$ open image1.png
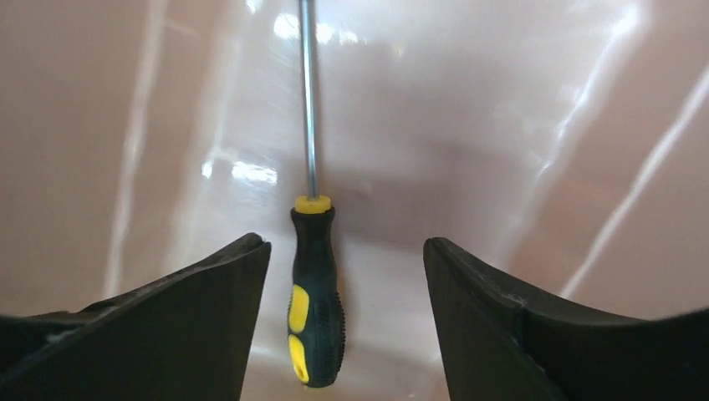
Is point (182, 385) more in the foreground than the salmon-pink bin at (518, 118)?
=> Yes.
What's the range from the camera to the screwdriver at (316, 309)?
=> 16.4 centimetres.
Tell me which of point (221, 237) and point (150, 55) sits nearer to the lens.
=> Point (150, 55).
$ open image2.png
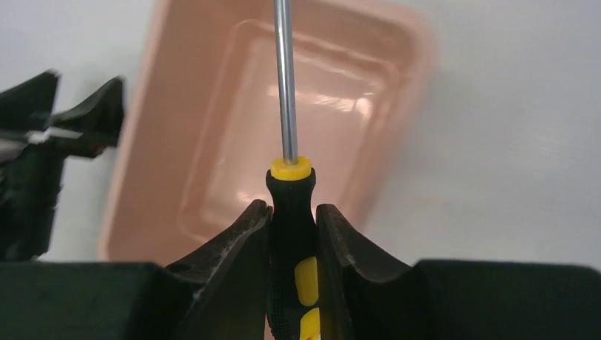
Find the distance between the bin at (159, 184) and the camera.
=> 33.0 centimetres.
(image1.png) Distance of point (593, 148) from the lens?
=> 16.1 centimetres.
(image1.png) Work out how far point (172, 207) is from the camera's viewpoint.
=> 16.3 centimetres.
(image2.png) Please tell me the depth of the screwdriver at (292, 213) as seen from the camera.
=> 12.6 centimetres.
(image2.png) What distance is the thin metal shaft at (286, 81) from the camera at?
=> 12.3 centimetres.
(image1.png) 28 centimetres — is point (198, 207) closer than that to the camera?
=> Yes.
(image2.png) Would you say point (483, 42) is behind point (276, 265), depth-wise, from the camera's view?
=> Yes.
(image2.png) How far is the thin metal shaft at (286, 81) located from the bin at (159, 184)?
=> 25.5 centimetres.
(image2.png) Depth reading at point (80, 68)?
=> 40.9 centimetres.
